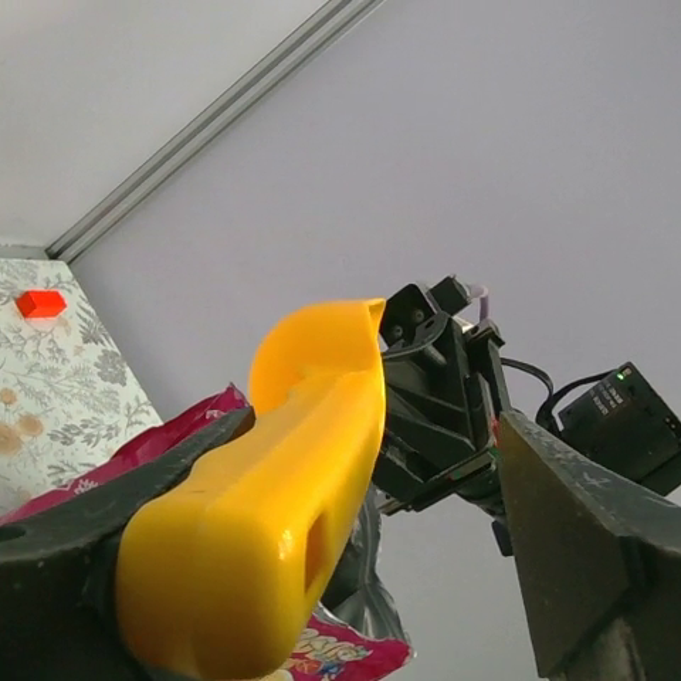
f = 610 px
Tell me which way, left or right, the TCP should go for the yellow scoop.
left

